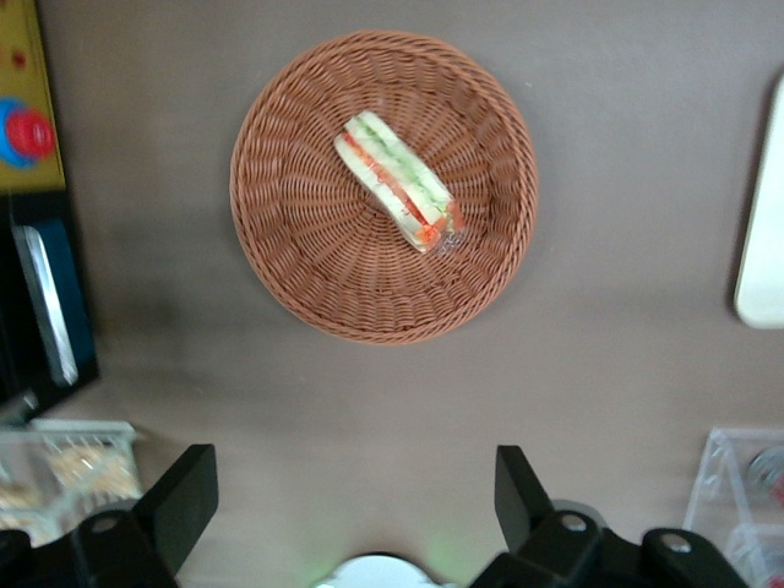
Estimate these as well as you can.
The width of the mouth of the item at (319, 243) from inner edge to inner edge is 27.4 cm.
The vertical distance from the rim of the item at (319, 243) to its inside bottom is 4.3 cm.
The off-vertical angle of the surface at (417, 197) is 54 degrees.
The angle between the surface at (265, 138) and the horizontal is 55 degrees.
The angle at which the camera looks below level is 71 degrees.
